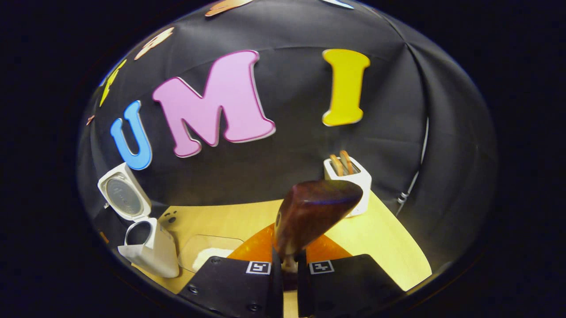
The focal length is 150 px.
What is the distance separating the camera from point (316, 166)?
53.9 centimetres

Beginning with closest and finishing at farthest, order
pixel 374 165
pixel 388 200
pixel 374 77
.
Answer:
pixel 374 77 < pixel 374 165 < pixel 388 200

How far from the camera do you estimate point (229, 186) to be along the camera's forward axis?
1.771 feet

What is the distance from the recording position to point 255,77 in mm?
309

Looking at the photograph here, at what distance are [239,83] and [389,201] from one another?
0.856m

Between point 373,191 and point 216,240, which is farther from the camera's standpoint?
point 373,191

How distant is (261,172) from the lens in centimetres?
51.5

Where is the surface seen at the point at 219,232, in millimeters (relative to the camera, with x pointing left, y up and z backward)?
(253, -308, -460)

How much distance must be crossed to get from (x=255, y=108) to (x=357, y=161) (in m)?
0.456

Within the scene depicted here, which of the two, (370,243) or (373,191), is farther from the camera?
(373,191)

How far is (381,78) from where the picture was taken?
12.77 inches

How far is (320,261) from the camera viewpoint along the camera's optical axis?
67 millimetres

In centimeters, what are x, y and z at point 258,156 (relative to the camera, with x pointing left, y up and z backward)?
(8.4, 2.5, -47.0)

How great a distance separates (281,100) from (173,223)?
79.9cm

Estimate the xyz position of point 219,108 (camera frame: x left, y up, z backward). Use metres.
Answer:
(0.180, 0.173, -0.342)

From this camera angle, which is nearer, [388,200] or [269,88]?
[269,88]

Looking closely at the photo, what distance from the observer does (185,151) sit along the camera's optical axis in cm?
40.2

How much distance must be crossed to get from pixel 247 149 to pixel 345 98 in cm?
36.8

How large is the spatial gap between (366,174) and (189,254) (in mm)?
604

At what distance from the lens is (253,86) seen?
321 millimetres

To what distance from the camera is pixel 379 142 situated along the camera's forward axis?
46.7 cm

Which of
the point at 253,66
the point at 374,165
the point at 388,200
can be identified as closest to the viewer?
the point at 253,66

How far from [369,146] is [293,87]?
1.250 ft
